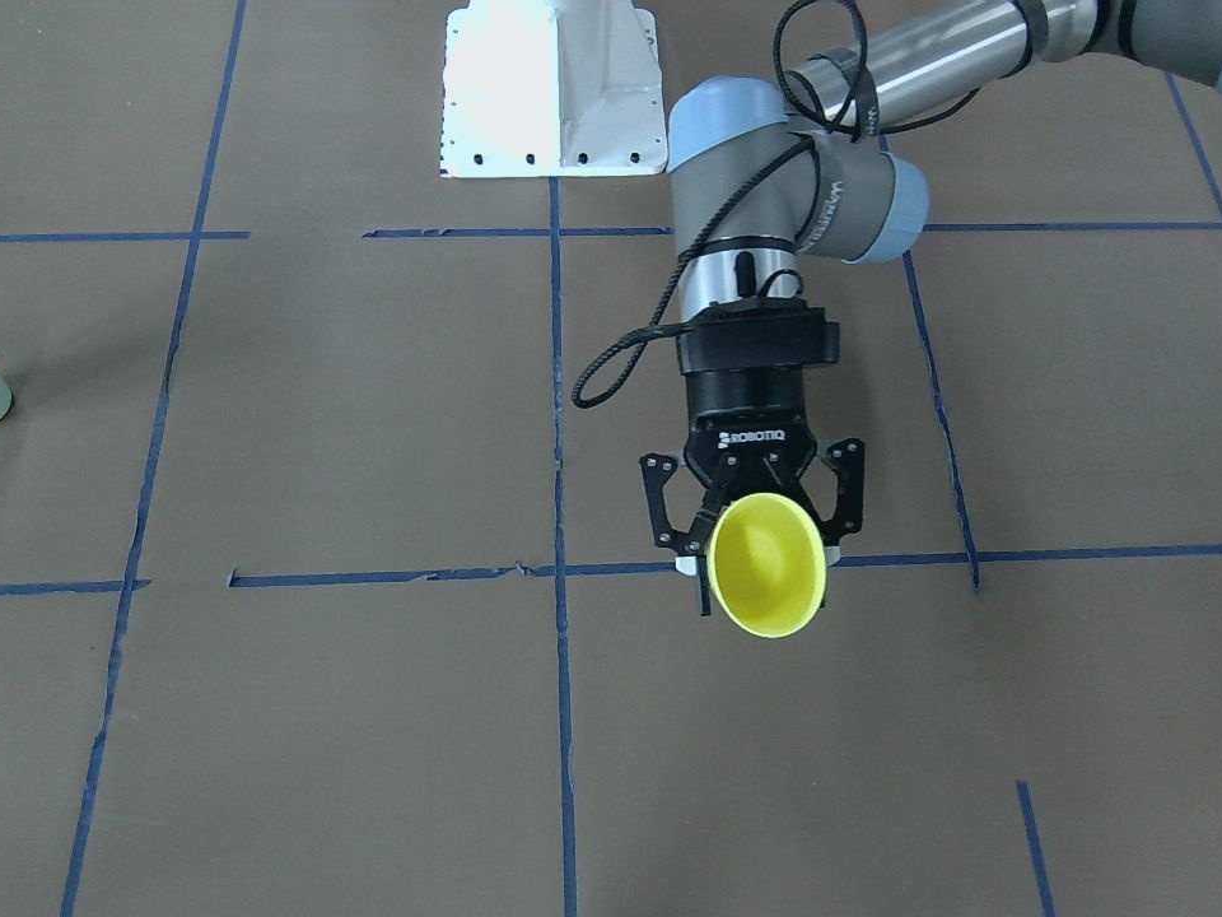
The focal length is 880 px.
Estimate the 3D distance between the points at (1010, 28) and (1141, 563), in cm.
51.4
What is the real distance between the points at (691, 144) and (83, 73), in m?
0.911
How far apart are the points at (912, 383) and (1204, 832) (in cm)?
48.2
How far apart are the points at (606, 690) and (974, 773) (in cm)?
33.1
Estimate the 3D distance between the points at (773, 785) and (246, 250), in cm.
77.5
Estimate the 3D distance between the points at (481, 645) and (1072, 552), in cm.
58.0
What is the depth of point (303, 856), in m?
0.725
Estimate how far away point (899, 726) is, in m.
0.786
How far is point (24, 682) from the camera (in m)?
0.775
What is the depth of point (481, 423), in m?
0.887
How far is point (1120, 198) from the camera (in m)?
1.060
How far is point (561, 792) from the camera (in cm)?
75.3
